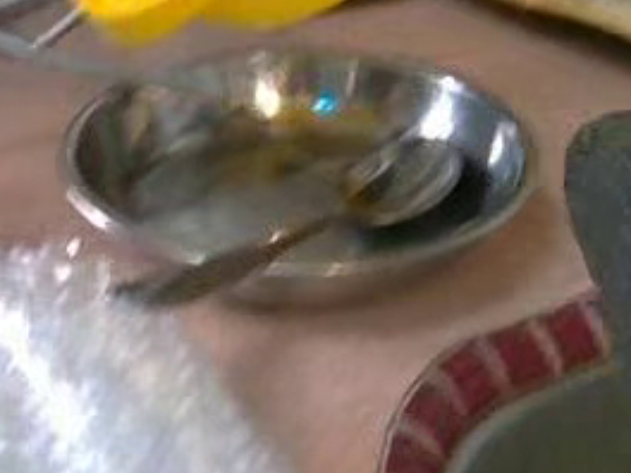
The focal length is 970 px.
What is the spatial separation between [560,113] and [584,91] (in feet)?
0.085

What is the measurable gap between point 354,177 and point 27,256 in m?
0.154

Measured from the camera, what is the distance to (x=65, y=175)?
30.9cm

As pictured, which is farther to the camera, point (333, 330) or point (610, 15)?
point (610, 15)

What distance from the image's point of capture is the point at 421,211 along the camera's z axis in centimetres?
33.3

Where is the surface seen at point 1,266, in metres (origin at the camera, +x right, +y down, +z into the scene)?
(-0.075, 0.007, 0.224)

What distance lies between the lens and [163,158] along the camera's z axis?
0.358 m

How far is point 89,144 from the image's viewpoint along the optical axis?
0.333 metres

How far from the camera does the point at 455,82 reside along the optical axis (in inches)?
14.68

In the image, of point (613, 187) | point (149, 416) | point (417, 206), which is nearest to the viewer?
point (613, 187)

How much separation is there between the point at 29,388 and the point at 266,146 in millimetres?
191

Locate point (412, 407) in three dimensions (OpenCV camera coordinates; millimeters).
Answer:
(25, 45, 274)

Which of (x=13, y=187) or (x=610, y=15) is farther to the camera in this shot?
(x=610, y=15)

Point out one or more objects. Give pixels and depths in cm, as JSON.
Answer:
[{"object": "spoon", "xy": [280, 242], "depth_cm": 29.8}]

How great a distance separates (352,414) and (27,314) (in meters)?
0.097

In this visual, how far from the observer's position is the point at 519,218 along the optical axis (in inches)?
13.58

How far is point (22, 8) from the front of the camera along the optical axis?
525 mm

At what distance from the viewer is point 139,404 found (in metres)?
0.192
